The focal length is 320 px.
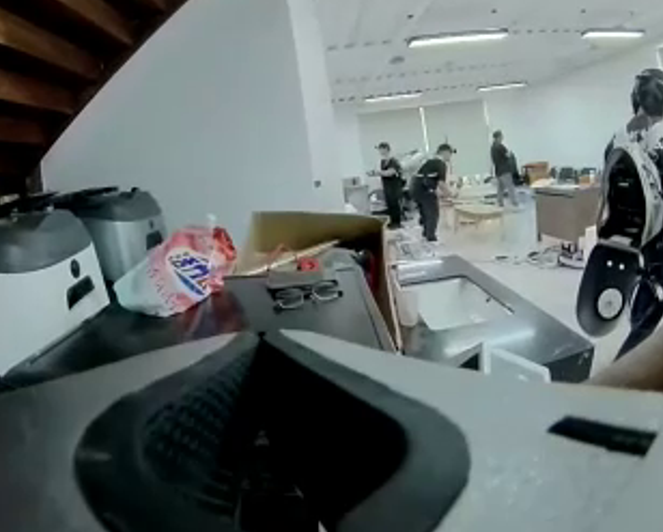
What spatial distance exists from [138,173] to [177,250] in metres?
1.267

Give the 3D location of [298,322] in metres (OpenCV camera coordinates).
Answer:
(-0.058, 0.102, 0.603)

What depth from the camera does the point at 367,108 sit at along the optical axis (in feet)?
16.649

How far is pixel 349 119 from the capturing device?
508.1cm

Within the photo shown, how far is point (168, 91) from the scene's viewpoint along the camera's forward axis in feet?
4.680

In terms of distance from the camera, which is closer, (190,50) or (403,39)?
(190,50)

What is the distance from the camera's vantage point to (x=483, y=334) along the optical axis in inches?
41.45

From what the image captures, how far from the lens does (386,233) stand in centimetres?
134.3

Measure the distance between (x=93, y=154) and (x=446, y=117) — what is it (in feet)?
17.529

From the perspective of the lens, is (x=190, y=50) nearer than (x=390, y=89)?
Yes

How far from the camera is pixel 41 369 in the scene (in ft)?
1.333

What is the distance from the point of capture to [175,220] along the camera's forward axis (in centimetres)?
168.6

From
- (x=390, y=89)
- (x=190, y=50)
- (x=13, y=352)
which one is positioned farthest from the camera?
(x=390, y=89)

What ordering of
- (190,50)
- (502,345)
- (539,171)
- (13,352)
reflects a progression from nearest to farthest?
(13,352), (502,345), (190,50), (539,171)

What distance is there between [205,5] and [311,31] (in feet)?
2.792

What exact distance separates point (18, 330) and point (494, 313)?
1388 millimetres

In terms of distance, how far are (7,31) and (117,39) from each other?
60.7cm

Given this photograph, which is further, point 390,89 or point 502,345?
point 390,89

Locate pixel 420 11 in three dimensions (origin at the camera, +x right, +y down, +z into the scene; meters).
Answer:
(1.036, -2.437, 2.661)

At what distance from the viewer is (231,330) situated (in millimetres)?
577

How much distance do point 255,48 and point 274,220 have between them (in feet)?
3.245

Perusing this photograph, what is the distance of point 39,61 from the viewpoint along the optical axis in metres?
0.881

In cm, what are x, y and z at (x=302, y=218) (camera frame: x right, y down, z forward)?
(-11.5, -19.0, 132.7)
